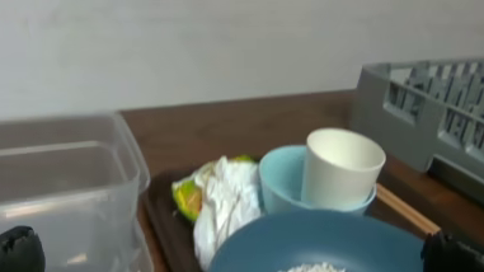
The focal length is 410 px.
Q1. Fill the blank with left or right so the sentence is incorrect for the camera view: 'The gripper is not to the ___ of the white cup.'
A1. Left

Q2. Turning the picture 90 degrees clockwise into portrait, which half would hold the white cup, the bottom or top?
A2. Bottom

